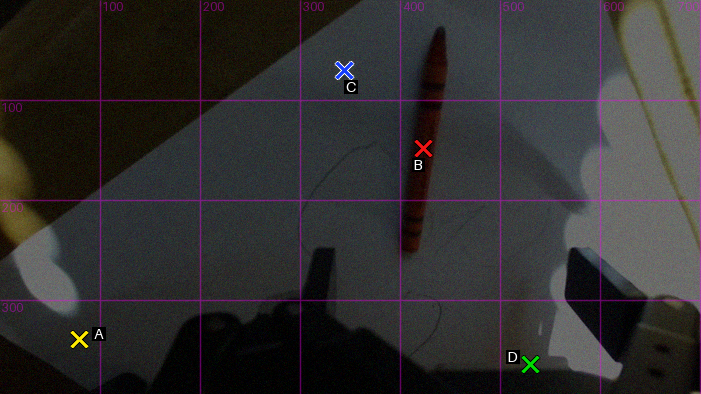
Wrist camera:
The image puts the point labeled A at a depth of 22 centimeters.
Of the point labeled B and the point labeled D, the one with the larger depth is the point labeled D.
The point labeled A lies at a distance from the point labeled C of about 18 centimeters.
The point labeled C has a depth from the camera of 16 centimeters.
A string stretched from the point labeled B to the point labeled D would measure 13 centimeters.
